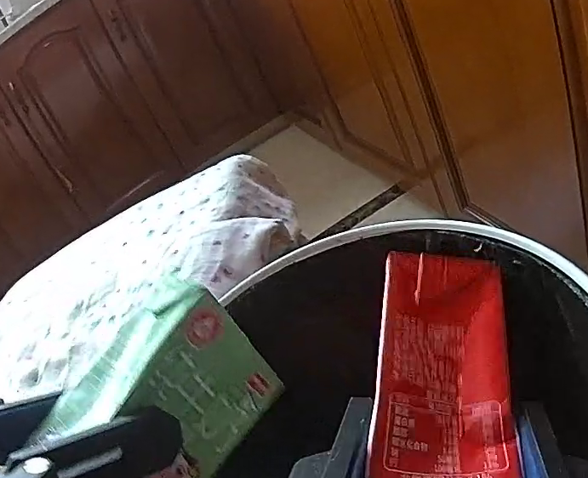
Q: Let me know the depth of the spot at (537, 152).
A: Looking through the camera, the spot at (537, 152) is about 54.1 centimeters away.
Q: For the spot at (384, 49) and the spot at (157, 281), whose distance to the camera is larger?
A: Comparing how far the spot at (384, 49) and the spot at (157, 281) are from the camera, the farther is the spot at (384, 49).
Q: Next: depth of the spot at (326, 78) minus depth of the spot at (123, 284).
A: Compared with the spot at (123, 284), the spot at (326, 78) is farther from the lens by 71.5 centimeters.
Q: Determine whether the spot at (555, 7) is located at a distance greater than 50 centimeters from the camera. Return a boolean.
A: false
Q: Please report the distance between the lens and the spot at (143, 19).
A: The z-distance from the camera to the spot at (143, 19) is 139.4 centimeters.
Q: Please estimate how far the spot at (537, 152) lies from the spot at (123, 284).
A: The distance of the spot at (537, 152) from the spot at (123, 284) is about 45.1 centimeters.
